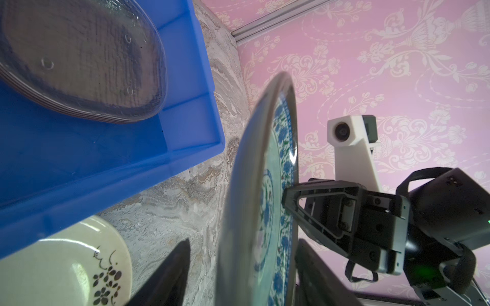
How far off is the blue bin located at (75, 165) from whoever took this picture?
6.4 inches
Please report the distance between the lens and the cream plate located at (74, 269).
6.0 inches
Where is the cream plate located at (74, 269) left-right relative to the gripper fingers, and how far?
Left by 5.9 inches
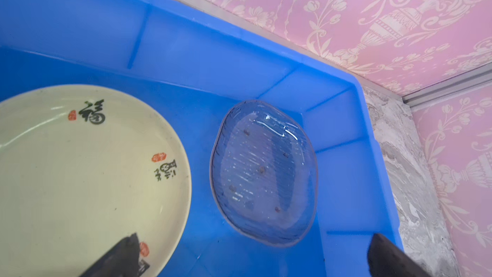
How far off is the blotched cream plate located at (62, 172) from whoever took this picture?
6.8 inches
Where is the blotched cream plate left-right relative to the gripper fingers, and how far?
Left by 5.5 inches
